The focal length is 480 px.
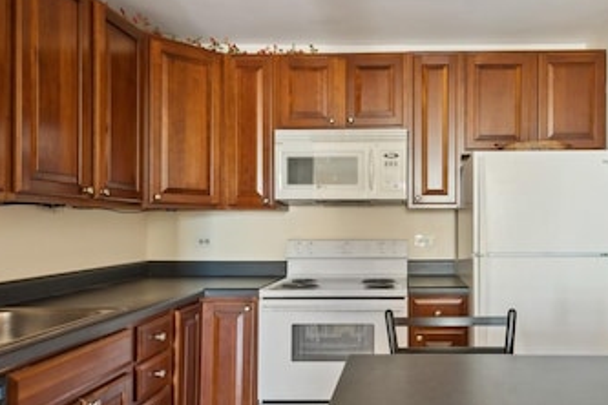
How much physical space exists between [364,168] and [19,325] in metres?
1.70

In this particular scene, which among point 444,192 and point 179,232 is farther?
point 179,232

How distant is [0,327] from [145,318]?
0.47 m

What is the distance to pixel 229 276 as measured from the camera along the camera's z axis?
10.8ft

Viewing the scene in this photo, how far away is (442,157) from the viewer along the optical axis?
276cm

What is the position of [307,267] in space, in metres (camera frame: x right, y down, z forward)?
(0.05, 0.42, 3.10)

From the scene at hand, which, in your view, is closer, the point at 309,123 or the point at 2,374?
the point at 2,374

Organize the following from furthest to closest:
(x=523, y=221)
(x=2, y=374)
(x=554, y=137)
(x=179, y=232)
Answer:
(x=179, y=232) > (x=554, y=137) > (x=523, y=221) > (x=2, y=374)

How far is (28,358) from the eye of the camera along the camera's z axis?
4.80ft

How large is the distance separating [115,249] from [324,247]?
1193 mm

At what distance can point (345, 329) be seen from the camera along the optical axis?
8.04 ft

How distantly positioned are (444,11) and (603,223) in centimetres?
137

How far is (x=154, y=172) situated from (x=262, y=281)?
83cm

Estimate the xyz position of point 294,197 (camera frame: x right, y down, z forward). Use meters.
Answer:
(-0.02, -0.02, 2.84)

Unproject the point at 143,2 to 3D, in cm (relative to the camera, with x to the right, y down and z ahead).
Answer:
(-77, -101, 280)

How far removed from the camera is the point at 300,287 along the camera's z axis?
2659 mm

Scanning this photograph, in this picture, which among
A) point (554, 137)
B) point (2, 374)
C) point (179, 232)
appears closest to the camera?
point (2, 374)

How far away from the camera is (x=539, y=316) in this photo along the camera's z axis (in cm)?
207

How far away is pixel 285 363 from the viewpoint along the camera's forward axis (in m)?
2.46

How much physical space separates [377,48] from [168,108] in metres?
1.28

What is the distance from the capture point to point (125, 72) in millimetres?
2647

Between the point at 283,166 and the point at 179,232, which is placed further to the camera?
the point at 179,232

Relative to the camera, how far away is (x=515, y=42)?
2836mm
